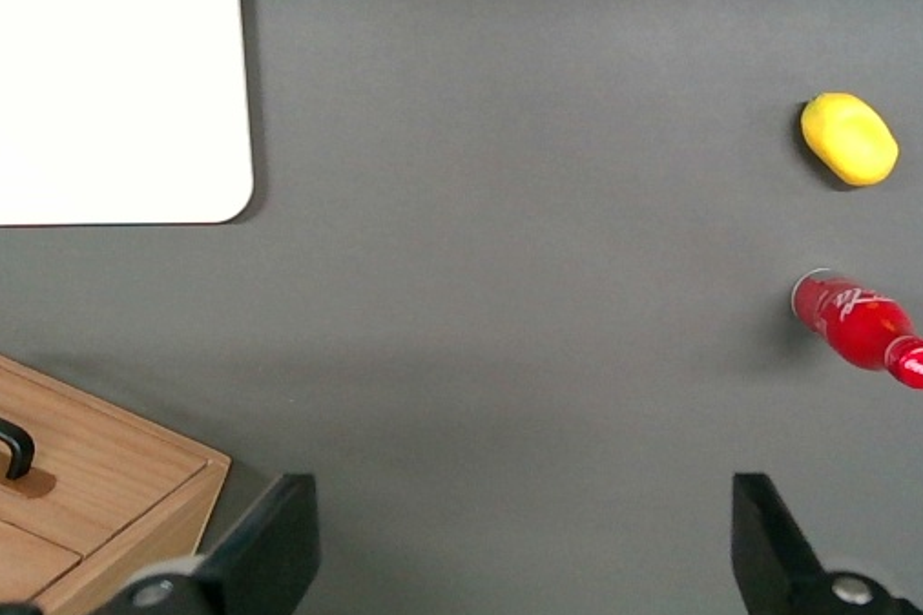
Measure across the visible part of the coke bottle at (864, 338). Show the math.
Physical span ≈ 5.1 cm
Edges: (853, 362), (885, 296)
Span in the image = √((885 − 853)² + (362 − 296)²) = 73 px
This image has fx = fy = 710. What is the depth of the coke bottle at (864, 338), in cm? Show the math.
Distance = focal length × physical span / span in the image = 710 × 5.1 / 73 = 49.6 cm
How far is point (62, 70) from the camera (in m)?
0.580
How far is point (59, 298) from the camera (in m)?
0.607
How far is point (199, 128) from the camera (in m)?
0.583
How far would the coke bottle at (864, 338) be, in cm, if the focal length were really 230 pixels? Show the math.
Distance = focal length × physical span / span in the image = 230 × 5.1 / 73 = 16.1 cm
